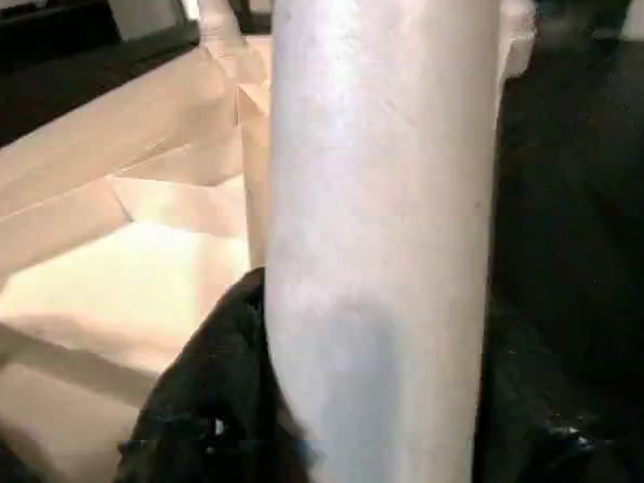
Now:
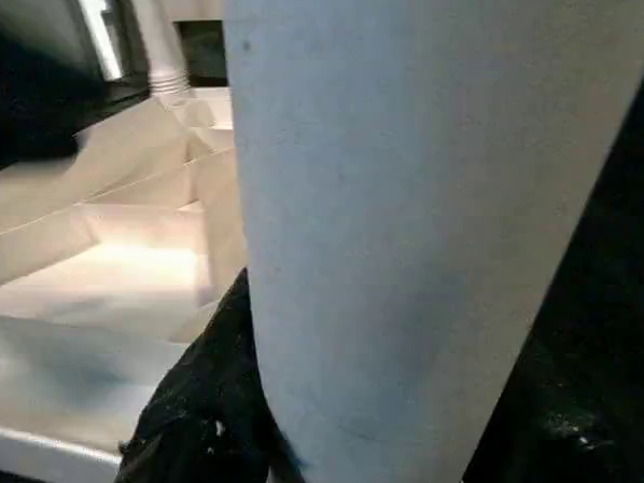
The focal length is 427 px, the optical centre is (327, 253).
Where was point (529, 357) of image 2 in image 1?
on the gripper
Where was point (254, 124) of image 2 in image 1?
moved
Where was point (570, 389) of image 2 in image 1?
on the gripper
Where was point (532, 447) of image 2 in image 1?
on the gripper
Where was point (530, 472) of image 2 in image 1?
on the gripper
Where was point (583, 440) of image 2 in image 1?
on the gripper
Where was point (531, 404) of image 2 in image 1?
on the gripper
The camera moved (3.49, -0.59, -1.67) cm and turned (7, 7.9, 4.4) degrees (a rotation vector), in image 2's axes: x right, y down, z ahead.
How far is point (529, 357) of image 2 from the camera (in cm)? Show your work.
Match in image 1: it moves with the camera, so can't triangulate
Depth by eye ≈ 7.5 cm
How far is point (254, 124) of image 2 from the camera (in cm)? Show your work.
Match in image 1: it moved, so can't triangulate
Depth by eye ≈ 4.9 cm
